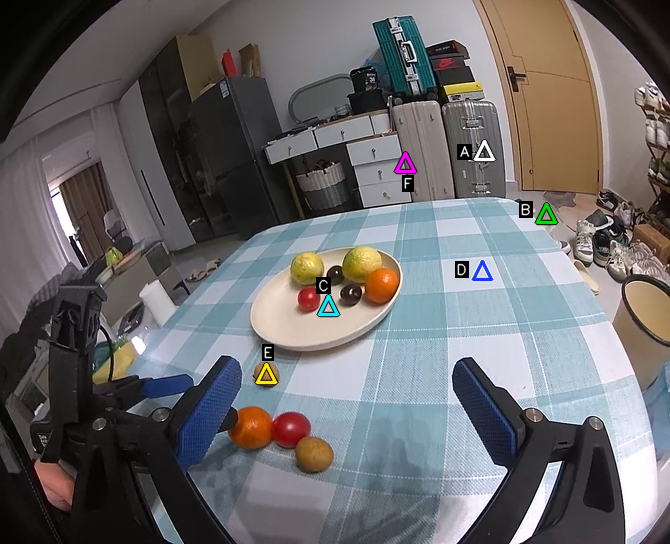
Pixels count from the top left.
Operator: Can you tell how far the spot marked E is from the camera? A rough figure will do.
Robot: 21 cm.
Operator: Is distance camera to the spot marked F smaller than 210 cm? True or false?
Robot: True.
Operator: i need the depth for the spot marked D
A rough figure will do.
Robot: 27 cm.
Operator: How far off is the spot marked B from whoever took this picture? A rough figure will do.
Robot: 118 cm.
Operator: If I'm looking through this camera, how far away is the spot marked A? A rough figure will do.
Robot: 108 cm.
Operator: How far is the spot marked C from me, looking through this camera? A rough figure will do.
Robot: 29 cm.
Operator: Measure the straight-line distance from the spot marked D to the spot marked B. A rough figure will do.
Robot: 147 cm.
